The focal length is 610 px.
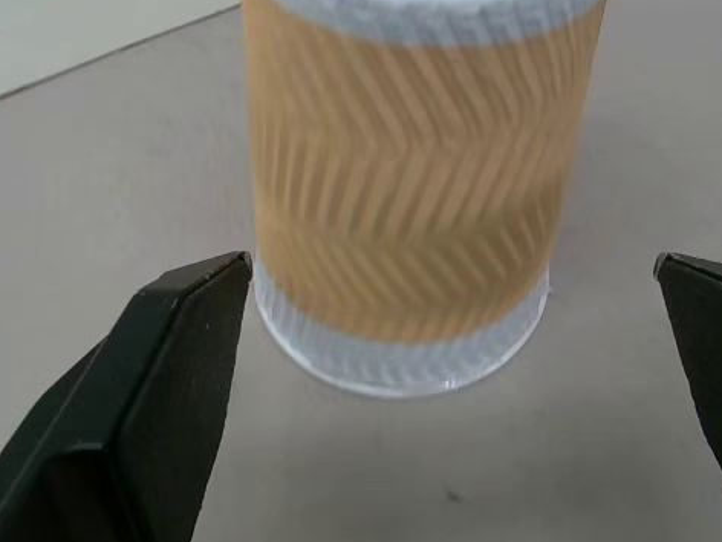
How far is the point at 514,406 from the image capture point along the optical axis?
5.17 inches

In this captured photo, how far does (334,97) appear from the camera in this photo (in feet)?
0.295

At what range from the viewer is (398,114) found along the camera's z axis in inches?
3.48

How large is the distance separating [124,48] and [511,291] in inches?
6.72

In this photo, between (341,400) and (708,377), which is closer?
(708,377)

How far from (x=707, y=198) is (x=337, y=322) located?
0.118m

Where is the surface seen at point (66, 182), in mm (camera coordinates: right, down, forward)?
(-85, -26, 178)

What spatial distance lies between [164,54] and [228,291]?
0.155 m

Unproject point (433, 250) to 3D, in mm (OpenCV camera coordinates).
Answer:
(13, -4, 107)

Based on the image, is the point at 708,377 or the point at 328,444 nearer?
the point at 708,377

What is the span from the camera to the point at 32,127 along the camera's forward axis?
0.194m

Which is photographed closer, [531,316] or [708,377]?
[708,377]

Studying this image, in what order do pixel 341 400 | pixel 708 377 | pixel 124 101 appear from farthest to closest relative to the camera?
pixel 124 101 > pixel 341 400 > pixel 708 377

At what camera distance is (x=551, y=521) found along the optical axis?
11.6cm

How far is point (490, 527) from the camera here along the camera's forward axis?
0.387 feet

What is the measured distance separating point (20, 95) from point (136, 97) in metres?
0.041

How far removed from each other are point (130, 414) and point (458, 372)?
85 millimetres

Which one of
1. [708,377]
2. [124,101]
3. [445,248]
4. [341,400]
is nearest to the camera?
[708,377]

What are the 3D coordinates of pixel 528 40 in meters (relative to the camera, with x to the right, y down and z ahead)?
(0.024, -0.033, 0.084)

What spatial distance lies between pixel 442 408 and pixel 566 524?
0.033 meters

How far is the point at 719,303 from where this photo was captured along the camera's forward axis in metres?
0.082

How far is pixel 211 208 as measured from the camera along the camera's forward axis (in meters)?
0.167

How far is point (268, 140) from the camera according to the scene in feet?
0.345
